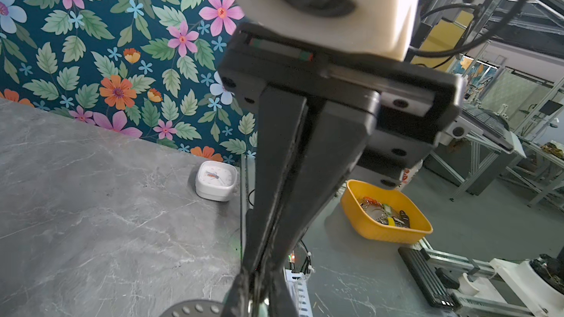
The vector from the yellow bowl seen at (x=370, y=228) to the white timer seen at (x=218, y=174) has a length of 40 cm.
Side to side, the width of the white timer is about 9 cm.
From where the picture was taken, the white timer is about 61 cm away.
